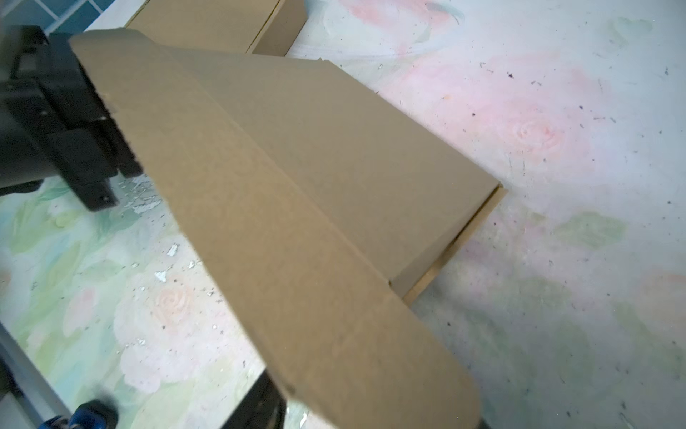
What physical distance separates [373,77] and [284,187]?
0.243 metres

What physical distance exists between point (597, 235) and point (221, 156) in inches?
10.56

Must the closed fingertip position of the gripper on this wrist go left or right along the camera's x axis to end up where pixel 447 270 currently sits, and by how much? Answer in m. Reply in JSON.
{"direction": "right", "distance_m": 0.082}

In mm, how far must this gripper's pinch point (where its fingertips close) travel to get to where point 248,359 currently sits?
145

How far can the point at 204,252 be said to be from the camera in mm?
70

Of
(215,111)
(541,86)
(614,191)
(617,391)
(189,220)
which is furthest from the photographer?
(541,86)

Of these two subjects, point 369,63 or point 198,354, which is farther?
point 369,63

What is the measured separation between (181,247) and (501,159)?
32.1 centimetres

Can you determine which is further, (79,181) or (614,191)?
(614,191)

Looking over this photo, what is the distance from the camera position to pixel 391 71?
27.7 centimetres

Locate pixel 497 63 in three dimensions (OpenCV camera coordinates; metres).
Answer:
(0.159, -0.162, 0.259)

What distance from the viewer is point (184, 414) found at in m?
0.195

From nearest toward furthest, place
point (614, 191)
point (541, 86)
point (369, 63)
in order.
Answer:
point (614, 191) → point (541, 86) → point (369, 63)

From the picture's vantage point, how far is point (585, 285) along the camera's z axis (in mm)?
183

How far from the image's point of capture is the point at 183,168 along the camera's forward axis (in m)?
0.085

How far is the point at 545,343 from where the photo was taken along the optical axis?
17.5cm

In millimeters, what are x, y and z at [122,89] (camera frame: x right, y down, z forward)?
(-99, -55, 106)

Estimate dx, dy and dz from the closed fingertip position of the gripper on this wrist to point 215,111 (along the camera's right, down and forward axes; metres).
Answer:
(-0.059, -0.099, 0.015)

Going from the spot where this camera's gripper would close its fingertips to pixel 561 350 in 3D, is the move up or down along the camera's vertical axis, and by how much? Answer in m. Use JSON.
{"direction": "down", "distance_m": 0.033}

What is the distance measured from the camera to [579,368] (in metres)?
0.168

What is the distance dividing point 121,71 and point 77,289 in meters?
0.251

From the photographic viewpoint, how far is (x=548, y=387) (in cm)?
16.7

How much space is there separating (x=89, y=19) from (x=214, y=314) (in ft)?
1.967

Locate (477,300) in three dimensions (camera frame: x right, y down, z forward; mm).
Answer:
(101, 56, 190)

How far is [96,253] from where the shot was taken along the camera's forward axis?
256mm

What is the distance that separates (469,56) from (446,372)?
1.026 feet

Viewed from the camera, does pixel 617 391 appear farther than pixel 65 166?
Yes
